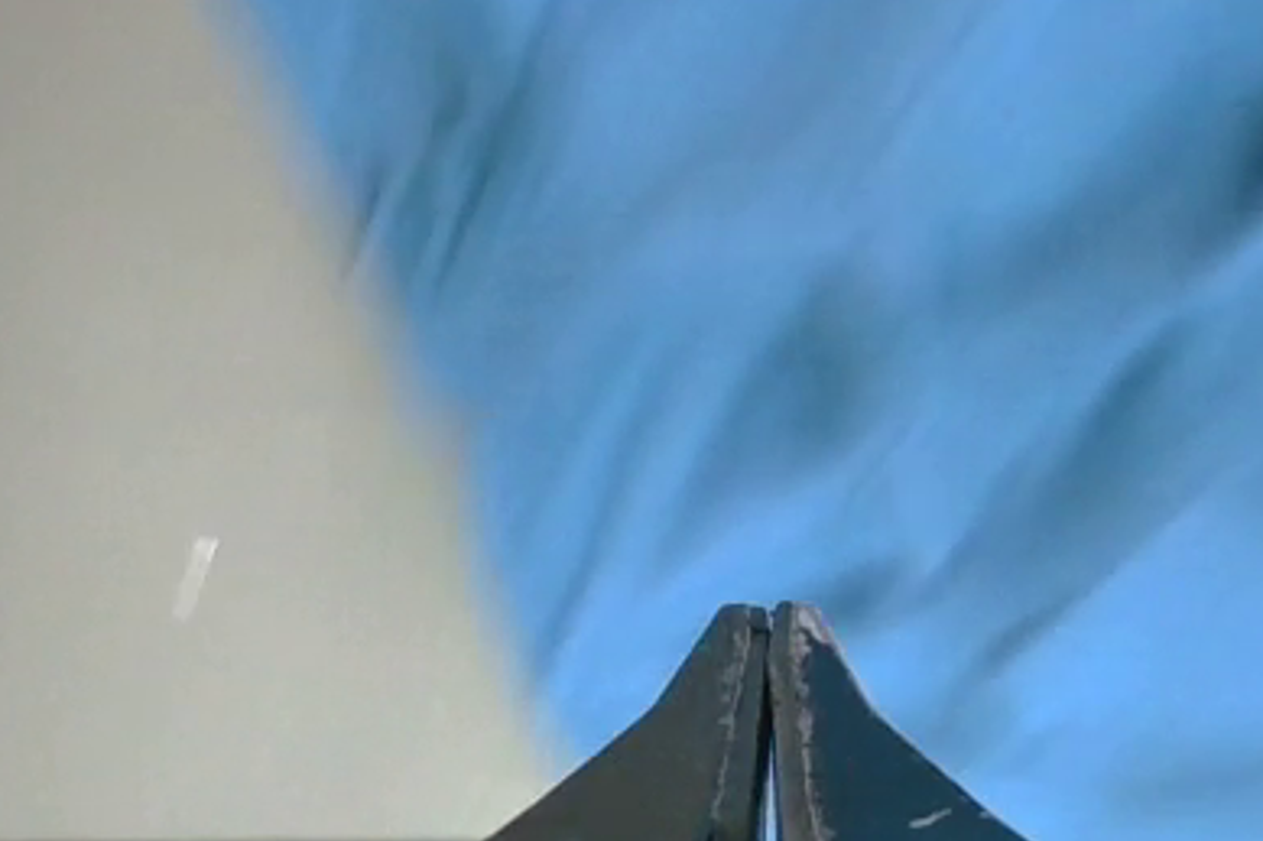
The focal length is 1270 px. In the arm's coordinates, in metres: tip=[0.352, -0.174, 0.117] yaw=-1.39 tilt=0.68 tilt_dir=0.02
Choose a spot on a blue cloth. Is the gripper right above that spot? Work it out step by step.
Blue cloth: at (943, 154)
Spot straight below the gripper: (705, 467)
Error right in the image ≈ 0.045 m
Error up in the image ≈ 0.060 m
Image right, in the arm's axes = (cos(yaw), sin(yaw)) = (cos(-1.39), sin(-1.39)) = (0.180, -0.984)
Image up, in the arm's axes = (-sin(yaw), cos(yaw)) = (0.984, 0.180)
Move = error right × image right + error up × image up = 0.045 × (0.180, -0.984) + 0.060 × (0.984, 0.180) = (0.067, -0.033) m
Goal = tip + move = (0.352, -0.174) + (0.067, -0.033) = (0.419, -0.207) m
Distance to move = √(0.067² + (-0.033)²) = 0.075 m
Lined up (within 0.02 m)? 0.075 ≥ 0.02, so no
